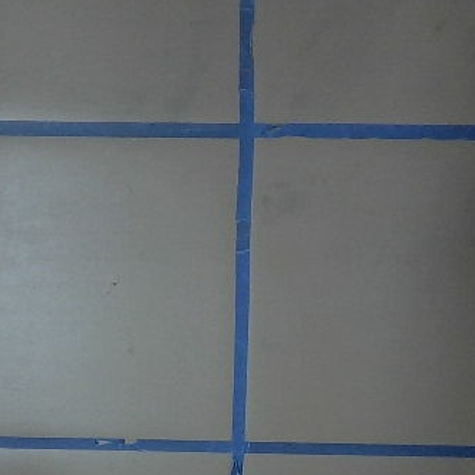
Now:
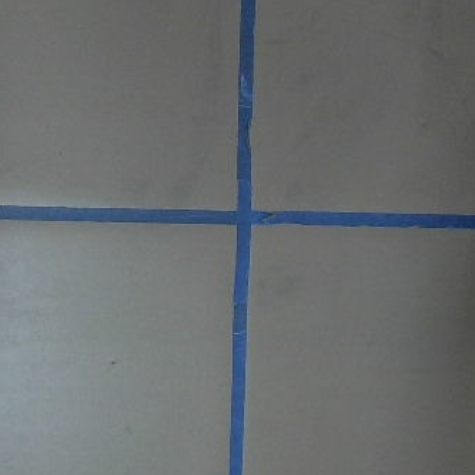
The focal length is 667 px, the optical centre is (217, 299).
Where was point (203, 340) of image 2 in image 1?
[205, 260]
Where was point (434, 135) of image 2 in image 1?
[448, 38]
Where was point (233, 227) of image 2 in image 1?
[235, 141]
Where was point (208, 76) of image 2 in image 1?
out of view
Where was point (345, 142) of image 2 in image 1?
[353, 47]
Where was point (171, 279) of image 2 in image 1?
[172, 196]
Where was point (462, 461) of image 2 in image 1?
[470, 381]
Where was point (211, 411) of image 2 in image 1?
[215, 332]
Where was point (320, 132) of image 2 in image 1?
[327, 37]
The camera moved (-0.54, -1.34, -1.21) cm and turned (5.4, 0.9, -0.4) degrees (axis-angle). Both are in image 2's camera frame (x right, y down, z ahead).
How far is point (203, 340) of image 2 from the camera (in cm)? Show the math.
Same point in image 1: (205, 260)
Lens distortion: small
Corrected for the turn = (205, 260) rotated by (-5.4, -0.9, 0.4) degrees = (195, 323)
Parallax in y = 323 − 340 = -17 px
Pixels from centre = 323 − 299 = 24 px
Depth = (focal length × move down − pixels from centre × move ahead) / parallax = (667 × (-1.34) − 24 × (-1.21)) / (-17) = (-893.78 − (-29.04)) / (-17) = -864.74 / (-17) = 50.9 cm
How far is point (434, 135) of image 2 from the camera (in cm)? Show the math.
Same point in image 1: (448, 38)
Lens distortion: small
Corrected for the turn = (448, 38) rotated by (-5.4, -0.9, 0.4) degrees = (431, 111)
Parallax in y = 111 − 135 = -24 px
Pixels from centre = 111 − 299 = -188 px
Depth = (focal length × move down − pixels from centre × move ahead) / parallax = (667 × (-1.34) − (-188) × (-1.21)) / (-24) = (-893.78 − 227.48) / (-24) = -1121.26 / (-24) = 46.7 cm
